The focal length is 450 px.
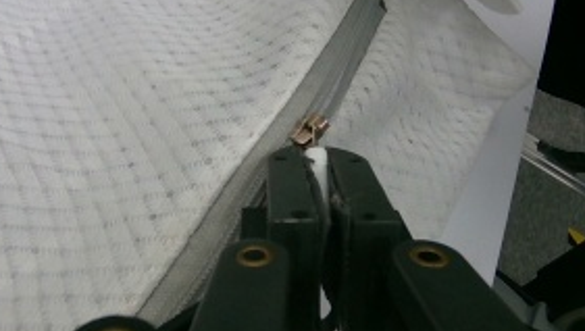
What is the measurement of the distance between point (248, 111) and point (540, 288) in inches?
15.66

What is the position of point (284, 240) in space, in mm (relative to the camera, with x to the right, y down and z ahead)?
(-2, 13, 79)

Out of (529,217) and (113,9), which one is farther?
(529,217)

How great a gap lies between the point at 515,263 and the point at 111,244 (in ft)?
3.884

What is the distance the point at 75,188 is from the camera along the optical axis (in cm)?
14.0

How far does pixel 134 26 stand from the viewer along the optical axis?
18.8 cm

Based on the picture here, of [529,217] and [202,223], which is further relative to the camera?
[529,217]

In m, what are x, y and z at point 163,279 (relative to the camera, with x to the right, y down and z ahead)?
(-0.035, 0.031, 0.121)

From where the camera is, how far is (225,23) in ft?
0.633

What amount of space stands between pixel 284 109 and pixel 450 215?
0.285 feet

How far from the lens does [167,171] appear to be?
0.486 ft

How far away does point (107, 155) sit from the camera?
0.151 m

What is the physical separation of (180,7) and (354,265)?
6.41 inches

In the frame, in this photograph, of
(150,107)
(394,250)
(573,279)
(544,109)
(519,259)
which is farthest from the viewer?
(544,109)

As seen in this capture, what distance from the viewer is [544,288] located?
435mm

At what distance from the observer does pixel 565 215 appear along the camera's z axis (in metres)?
1.265

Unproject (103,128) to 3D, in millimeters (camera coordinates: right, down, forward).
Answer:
(-68, -13, 158)

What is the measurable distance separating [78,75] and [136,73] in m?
0.021

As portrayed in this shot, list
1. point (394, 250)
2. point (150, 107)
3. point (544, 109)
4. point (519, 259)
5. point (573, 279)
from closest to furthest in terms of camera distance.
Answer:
1. point (394, 250)
2. point (150, 107)
3. point (573, 279)
4. point (519, 259)
5. point (544, 109)

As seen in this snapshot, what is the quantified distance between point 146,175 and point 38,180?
0.034 metres

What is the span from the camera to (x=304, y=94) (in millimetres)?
165

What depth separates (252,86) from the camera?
169mm

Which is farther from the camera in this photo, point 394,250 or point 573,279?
point 573,279
